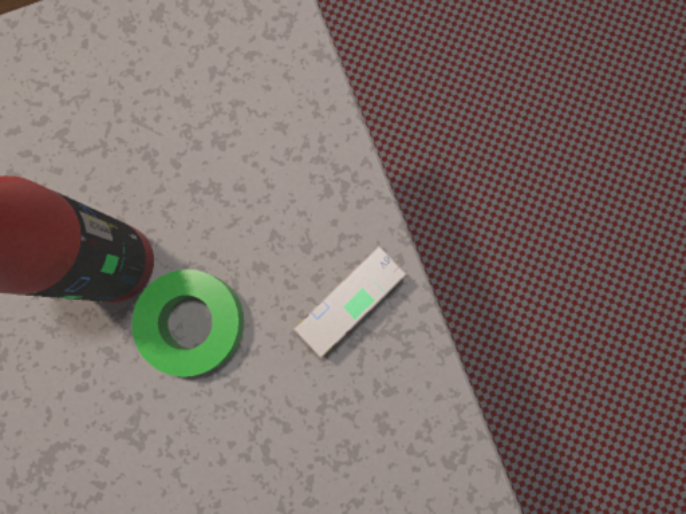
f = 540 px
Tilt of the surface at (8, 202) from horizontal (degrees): 69 degrees
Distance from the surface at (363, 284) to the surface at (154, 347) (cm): 12.6 centimeters
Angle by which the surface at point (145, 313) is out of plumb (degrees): 90 degrees
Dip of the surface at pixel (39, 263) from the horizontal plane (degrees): 69 degrees
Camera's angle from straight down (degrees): 7 degrees
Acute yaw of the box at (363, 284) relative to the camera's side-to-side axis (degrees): 44 degrees
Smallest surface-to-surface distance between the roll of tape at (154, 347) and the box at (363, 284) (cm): 3.2 centimeters
